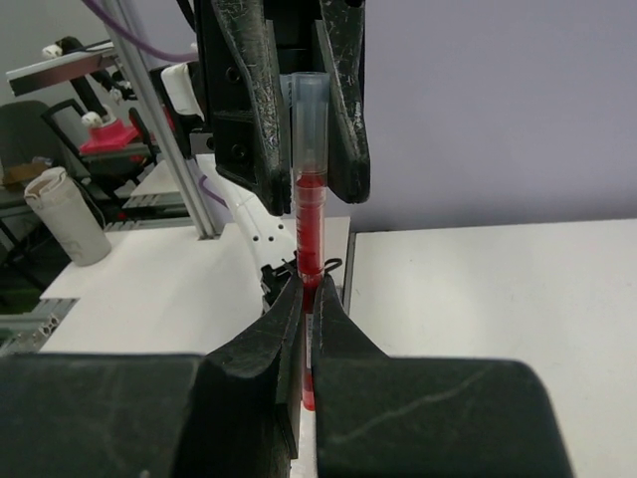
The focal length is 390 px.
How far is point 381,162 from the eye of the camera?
0.713 metres

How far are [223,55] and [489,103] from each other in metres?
0.575

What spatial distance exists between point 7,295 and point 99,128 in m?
1.457

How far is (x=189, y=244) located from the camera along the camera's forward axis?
0.823 meters

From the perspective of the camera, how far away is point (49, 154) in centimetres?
222.7

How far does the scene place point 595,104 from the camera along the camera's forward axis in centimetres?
60.9

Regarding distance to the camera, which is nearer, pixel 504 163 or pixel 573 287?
pixel 573 287

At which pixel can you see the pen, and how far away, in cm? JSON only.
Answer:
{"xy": [310, 224], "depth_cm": 11.2}

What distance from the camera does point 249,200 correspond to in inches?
19.99

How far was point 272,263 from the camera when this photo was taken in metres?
0.484

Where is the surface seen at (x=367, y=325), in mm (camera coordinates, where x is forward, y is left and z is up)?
(589, -61, -134)

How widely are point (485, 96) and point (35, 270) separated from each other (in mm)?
2566

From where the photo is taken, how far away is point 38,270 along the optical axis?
2.236m

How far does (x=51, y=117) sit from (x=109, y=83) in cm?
81.4

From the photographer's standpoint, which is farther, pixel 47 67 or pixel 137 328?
pixel 47 67

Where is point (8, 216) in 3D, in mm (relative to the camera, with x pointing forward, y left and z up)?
(2292, 1892, 116)

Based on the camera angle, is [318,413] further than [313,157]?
No

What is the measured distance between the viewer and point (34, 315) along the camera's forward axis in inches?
27.80
